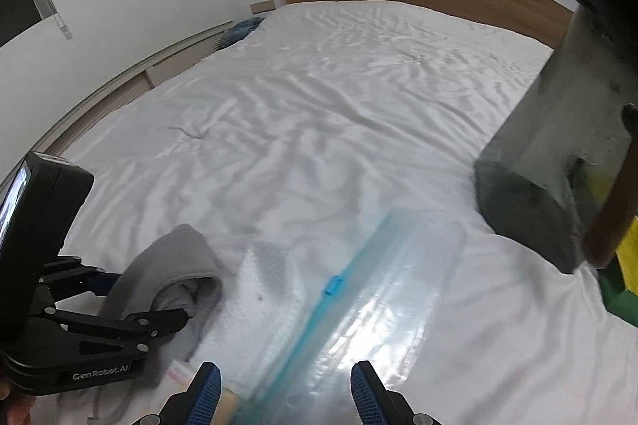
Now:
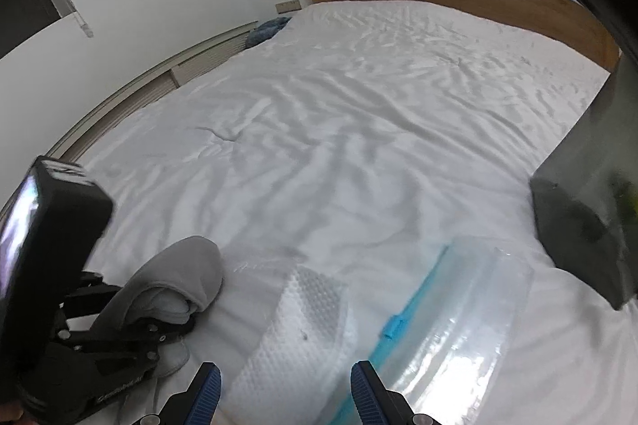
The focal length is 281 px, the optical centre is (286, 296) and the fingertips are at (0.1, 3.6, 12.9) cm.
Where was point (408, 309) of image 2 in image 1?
[348, 270]
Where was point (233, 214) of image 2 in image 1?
[199, 201]
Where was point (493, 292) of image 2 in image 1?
[425, 254]
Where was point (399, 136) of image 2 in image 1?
[349, 128]
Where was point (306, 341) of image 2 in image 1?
[261, 301]
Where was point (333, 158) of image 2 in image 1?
[288, 150]
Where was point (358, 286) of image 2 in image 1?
[305, 254]
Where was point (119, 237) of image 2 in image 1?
[97, 227]
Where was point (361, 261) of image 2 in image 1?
[308, 234]
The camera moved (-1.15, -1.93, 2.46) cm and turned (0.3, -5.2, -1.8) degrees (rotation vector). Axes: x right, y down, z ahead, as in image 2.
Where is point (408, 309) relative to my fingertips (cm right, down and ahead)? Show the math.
Same point in image 1: (348, 270)
Lens distortion: small
Corrected for the turn = (348, 270) rotated by (-0.3, 5.2, 1.8) degrees = (376, 273)
Parallax in y = 273 − 309 = -36 px
Pixels from centre = 273 − 296 = -23 px
Depth = (focal length × move down − pixels from centre × move ahead) / parallax = (281 × (-1.93) − (-23) × 2.46) / (-36) = (-542.33 − (-56.58)) / (-36) = -485.75 / (-36) = 13.5 cm
Right of the camera ≈ 6.3 cm
Down from the camera ≈ 0.6 cm
From the fingertips = (right, down, depth) − fingertips = (6.3, 0.6, 13.5) − (0.1, 3.6, 12.9) = (6.2, -3.0, 0.6) cm
Between the fingers? no
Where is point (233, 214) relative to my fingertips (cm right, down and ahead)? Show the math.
Same point in image 1: (199, 201)
Lens distortion: too large to triangulate
Depth by eye ≈ 20.2 cm
Right of the camera ≈ -4.0 cm
Down from the camera ≈ -6.1 cm
From the fingertips = (right, down, depth) − fingertips = (-4.0, -6.1, 20.2) − (0.1, 3.6, 12.9) = (-4.1, -9.7, 7.3) cm
Between the fingers? no
